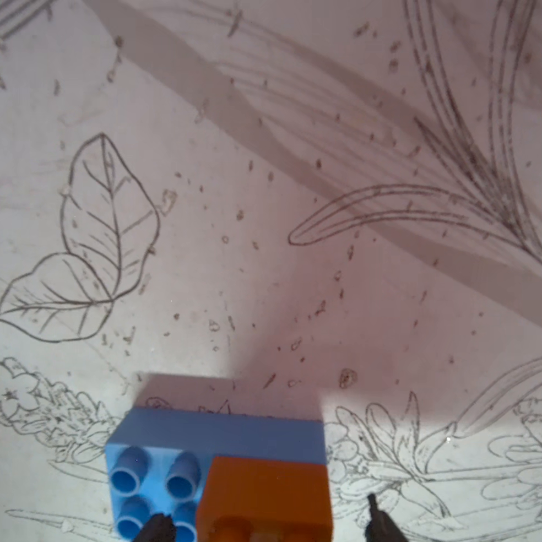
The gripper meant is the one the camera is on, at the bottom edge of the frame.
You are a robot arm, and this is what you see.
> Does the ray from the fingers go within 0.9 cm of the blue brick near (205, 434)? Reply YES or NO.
NO
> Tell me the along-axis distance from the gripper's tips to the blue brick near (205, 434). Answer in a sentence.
The forward offset of the blue brick near (205, 434) from the gripper's fingertips along the approach axis is 2.4 cm.
